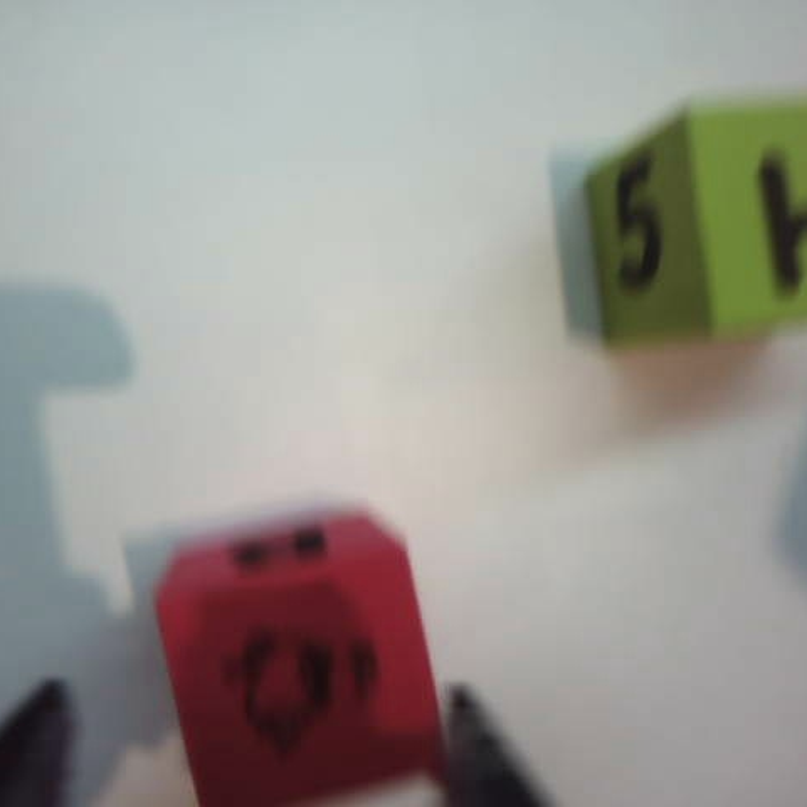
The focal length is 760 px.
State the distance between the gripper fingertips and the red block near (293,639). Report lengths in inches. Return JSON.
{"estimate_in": 2.1}
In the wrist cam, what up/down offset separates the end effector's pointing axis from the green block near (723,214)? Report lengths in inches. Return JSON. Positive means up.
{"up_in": 1.4}
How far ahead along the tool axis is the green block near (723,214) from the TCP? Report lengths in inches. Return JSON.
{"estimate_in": 3.8}
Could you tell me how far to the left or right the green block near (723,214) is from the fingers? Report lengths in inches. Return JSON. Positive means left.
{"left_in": -3.6}
